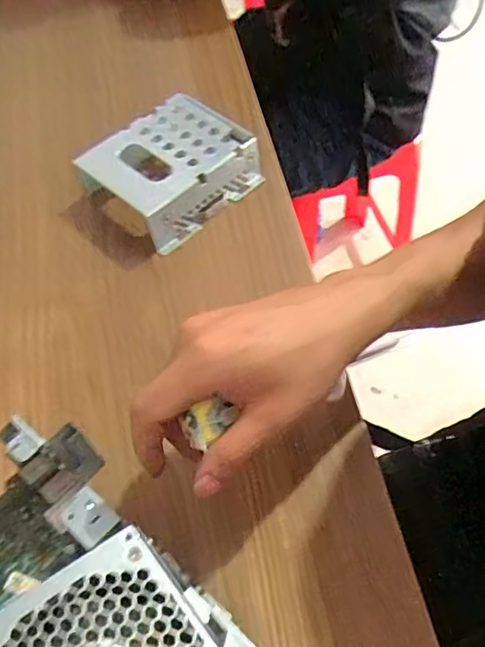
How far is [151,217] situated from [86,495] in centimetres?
23.7

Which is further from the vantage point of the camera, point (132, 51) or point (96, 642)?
point (132, 51)

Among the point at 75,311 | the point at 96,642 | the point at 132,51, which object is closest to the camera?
the point at 96,642

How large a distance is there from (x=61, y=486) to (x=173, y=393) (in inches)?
4.50

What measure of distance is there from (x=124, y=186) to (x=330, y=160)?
0.550 metres

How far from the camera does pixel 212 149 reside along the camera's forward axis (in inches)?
19.62

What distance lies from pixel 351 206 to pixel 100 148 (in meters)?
1.061

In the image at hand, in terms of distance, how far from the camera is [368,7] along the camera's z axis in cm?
84.7

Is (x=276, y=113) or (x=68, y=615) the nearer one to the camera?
(x=68, y=615)

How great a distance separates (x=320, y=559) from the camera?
1.050 ft

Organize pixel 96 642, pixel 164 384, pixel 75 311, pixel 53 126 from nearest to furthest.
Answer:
1. pixel 96 642
2. pixel 164 384
3. pixel 75 311
4. pixel 53 126

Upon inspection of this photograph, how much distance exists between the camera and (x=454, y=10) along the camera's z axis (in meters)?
0.954

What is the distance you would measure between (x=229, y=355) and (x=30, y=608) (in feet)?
0.455

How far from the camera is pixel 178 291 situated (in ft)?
1.526

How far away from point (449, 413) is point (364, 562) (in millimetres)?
804

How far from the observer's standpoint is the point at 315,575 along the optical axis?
0.314 m

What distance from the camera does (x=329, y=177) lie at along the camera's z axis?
3.072ft

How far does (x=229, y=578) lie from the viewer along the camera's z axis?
11.95 inches

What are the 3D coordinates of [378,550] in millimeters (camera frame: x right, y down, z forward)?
(90, 150, 330)

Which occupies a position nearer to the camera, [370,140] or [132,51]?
[132,51]

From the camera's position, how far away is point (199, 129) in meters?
0.518

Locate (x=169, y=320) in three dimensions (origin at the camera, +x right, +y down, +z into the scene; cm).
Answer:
(-6.0, 0.0, 45.5)

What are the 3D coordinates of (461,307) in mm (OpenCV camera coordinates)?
(153, -10, 372)
